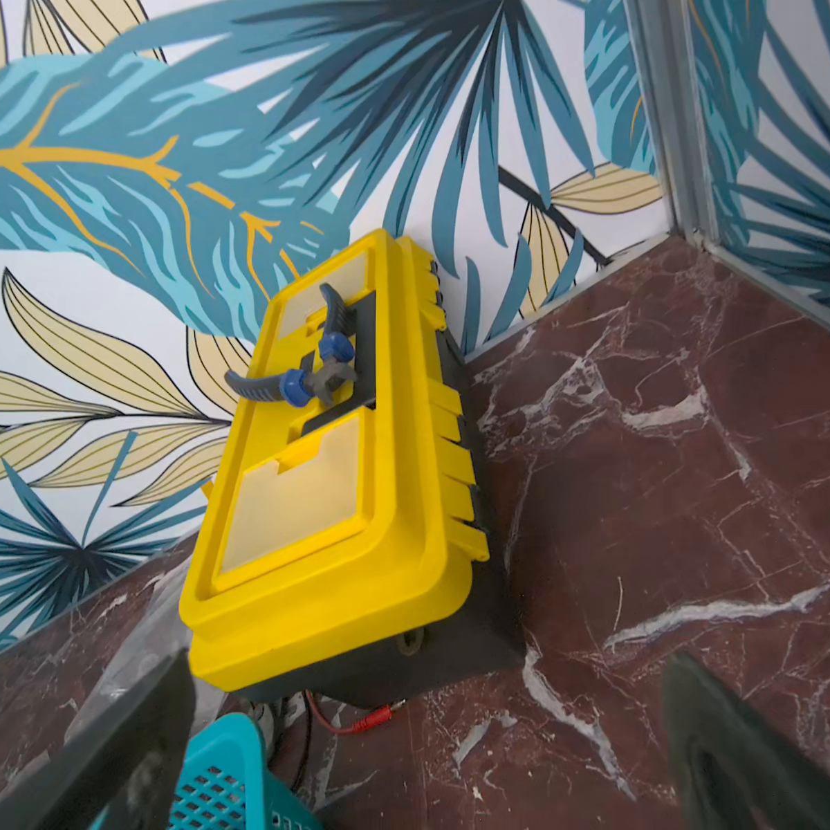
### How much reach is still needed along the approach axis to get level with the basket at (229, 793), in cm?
10.7 cm

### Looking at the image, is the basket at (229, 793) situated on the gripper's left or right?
left

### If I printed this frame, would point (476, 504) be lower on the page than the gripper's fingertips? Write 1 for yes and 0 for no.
0

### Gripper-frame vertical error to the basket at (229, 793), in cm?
down by 26.4 cm

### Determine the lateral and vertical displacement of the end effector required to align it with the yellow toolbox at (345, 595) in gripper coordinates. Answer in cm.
left by 4.0 cm and down by 9.0 cm

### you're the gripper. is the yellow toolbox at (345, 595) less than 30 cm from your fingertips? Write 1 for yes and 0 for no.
1

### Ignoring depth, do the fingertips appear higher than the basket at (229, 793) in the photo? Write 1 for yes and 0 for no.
1

